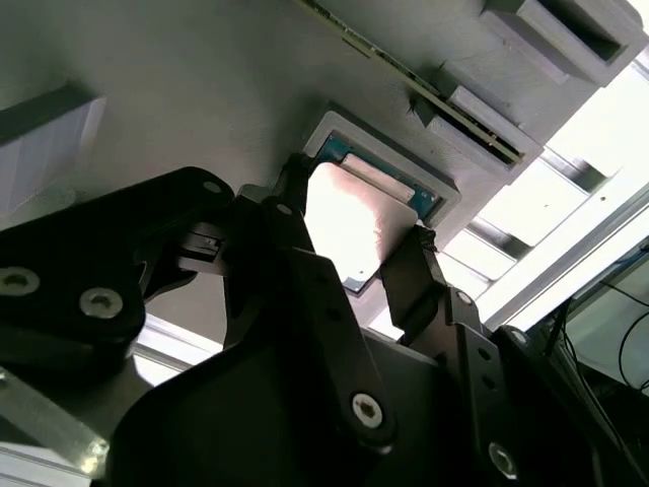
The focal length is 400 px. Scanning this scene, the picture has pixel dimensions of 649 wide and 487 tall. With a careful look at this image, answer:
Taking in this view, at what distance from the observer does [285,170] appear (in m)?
0.133

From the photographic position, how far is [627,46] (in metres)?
0.106

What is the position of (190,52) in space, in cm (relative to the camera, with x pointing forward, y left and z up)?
(13.2, 4.4, 6.3)

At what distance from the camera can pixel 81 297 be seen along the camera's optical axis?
6.3 cm

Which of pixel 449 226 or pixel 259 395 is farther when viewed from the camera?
pixel 449 226

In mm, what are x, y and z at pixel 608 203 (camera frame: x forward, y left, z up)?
(166, -119, 16)

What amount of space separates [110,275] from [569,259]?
18.6 centimetres

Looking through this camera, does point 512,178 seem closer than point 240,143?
Yes

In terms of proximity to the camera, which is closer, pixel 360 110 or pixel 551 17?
pixel 551 17

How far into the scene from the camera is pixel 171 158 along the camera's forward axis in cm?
15.3

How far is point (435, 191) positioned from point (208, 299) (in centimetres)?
11.6

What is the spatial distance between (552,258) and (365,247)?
94mm

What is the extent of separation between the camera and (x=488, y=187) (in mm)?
155

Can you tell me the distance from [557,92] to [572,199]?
5.1 centimetres

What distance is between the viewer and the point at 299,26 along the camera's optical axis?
0.415 ft

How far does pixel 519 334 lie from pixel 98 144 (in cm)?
15.7

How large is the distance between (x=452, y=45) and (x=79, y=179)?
0.147 metres

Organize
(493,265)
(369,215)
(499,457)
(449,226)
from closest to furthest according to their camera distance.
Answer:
(499,457) → (369,215) → (449,226) → (493,265)

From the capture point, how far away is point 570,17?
0.107 m

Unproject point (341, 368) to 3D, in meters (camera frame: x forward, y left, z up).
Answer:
(0.067, -0.003, -0.021)

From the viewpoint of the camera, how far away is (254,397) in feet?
0.214

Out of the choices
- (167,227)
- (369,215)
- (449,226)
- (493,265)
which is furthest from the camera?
(493,265)

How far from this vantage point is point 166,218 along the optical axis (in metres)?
0.089
